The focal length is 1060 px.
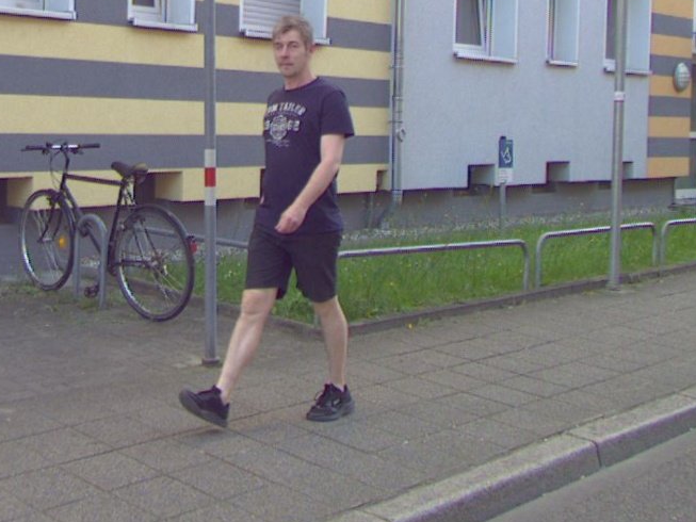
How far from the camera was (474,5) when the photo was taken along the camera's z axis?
13.2 m

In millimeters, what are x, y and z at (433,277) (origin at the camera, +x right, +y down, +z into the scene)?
(578, 97, 8166)

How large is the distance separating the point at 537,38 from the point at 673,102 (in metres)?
3.61

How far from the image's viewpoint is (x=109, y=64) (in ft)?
26.4

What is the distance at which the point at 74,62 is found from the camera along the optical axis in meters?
7.74

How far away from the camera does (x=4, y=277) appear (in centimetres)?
728

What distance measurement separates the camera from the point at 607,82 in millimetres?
14554

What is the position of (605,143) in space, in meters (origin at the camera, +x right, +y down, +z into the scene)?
(3.22, -1.51, 14.75)

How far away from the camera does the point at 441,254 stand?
936cm

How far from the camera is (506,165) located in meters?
12.1

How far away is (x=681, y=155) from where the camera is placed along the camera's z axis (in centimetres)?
1642

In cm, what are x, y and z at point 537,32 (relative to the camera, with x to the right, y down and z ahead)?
(220, -265, 1328)

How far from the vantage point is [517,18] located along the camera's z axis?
13.0 metres
